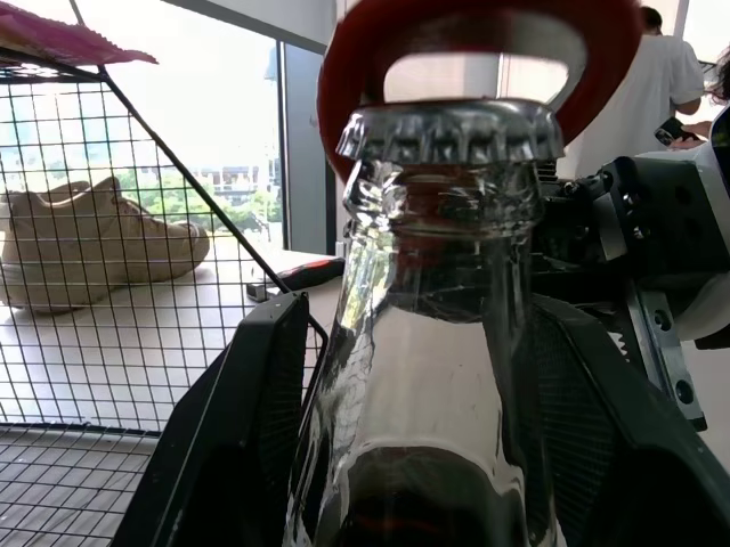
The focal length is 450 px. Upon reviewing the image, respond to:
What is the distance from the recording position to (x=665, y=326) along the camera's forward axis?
0.441ft

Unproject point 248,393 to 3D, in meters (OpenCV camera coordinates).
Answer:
(-0.017, 0.017, 0.065)

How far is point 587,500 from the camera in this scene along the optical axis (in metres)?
0.063

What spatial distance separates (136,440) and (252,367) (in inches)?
8.80

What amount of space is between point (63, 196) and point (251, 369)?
1.673ft

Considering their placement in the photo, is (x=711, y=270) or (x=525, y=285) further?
(x=711, y=270)

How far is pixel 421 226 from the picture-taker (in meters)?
0.071

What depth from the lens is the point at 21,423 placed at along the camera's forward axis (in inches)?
10.40

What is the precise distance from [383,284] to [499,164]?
0.026m

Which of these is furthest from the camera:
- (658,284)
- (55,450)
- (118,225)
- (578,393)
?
(118,225)

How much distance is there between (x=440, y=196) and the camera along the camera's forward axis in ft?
0.229

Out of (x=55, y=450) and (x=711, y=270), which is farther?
(x=55, y=450)

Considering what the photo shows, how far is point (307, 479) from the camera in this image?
0.069m

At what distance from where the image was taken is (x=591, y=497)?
0.063 m

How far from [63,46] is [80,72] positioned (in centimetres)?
1.4

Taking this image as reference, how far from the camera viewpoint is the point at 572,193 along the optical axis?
0.154 m

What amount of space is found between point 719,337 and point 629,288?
0.050 metres

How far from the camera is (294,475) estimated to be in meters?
0.071

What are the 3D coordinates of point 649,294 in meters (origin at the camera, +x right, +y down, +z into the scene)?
(0.087, 0.006, 0.136)

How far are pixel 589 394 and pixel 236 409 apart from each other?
5.1 cm

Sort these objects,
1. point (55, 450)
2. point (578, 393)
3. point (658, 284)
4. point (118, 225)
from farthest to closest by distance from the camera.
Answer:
1. point (118, 225)
2. point (55, 450)
3. point (658, 284)
4. point (578, 393)

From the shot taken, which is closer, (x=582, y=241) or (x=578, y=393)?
(x=578, y=393)

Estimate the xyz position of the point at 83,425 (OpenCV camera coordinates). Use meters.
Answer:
(-0.164, 0.089, 0.259)
